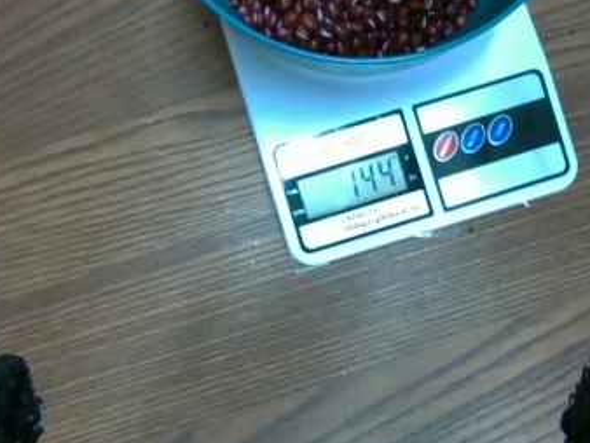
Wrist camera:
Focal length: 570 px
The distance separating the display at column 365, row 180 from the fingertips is 19.4 cm.
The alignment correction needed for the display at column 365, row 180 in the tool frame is 2.6 cm right and 4.8 cm down.
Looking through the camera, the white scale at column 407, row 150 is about 28.4 cm away.
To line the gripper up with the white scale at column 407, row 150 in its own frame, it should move 4.7 cm right and 3.5 cm down.
